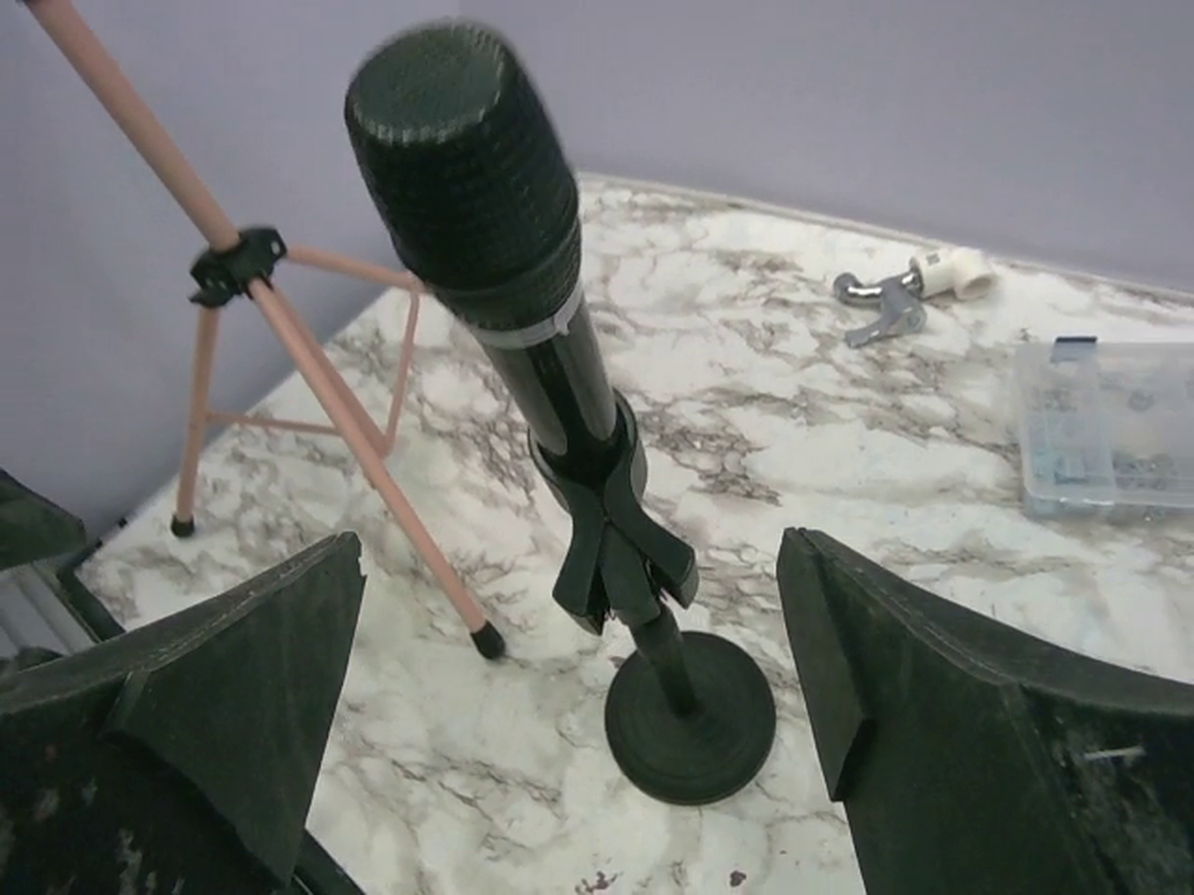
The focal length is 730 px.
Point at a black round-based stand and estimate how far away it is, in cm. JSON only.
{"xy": [694, 756], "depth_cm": 44.7}
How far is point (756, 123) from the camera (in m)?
0.747
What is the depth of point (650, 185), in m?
0.882
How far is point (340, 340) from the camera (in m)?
0.830
